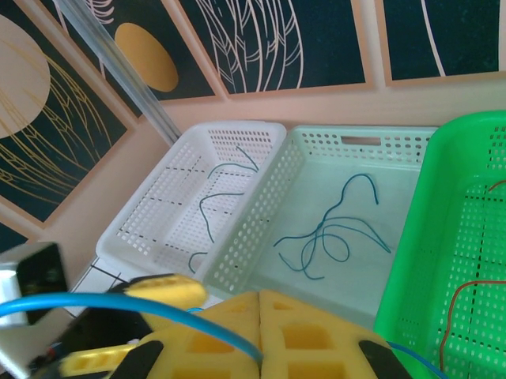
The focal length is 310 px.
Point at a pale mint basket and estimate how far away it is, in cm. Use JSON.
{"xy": [317, 158], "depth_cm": 60.8}
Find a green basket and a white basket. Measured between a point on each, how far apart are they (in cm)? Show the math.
Green basket: pixel (452, 245), depth ≈ 41.4 cm
White basket: pixel (152, 238), depth ≈ 64.5 cm
Difference across the image ≈ 47.6 cm
Depth difference = 64.5 − 41.4 = 23.1 cm
Straight-line distance = √(difference across the image² + depth difference²) = √(47.6² + 23.1²) = 52.9 cm
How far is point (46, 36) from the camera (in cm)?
66.0
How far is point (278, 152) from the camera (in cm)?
54.8
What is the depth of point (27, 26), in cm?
63.1
